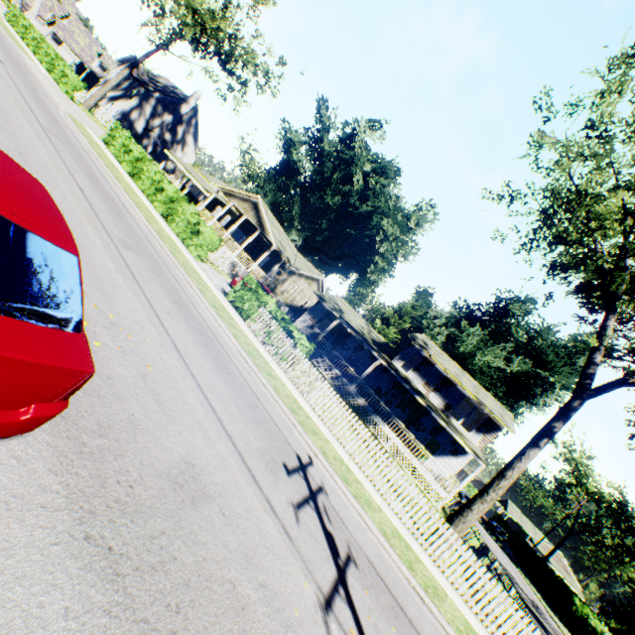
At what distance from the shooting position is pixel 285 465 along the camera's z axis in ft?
23.8

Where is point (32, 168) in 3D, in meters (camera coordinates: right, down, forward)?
(-7.57, -3.96, 8.42)

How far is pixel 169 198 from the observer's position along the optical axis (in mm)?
19703

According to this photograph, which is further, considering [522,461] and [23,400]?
[522,461]

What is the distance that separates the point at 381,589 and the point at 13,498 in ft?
22.4

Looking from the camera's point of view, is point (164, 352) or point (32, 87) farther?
point (32, 87)

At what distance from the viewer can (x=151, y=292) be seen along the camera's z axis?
8.66m

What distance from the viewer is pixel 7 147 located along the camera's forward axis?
26.6 ft

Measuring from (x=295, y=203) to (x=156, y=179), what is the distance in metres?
45.1

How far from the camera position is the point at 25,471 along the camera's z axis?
9.30 feet

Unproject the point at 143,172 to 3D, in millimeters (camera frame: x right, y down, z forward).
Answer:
(-11654, -9729, 21250)

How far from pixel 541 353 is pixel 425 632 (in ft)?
144

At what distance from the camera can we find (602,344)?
1330cm

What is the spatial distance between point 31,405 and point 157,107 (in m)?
54.0

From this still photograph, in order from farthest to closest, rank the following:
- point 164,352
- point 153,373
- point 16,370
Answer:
point 164,352, point 153,373, point 16,370

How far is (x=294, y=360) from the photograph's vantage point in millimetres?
14250

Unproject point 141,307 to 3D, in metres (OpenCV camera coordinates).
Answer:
(-4.11, -0.24, 7.42)

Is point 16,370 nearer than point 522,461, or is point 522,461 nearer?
point 16,370

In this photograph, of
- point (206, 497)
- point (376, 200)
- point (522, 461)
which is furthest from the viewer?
point (376, 200)

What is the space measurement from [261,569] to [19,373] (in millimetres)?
3825

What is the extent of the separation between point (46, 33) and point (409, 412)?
81054 millimetres

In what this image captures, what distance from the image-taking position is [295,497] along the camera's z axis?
21.3ft

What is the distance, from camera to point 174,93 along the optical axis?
4522 cm
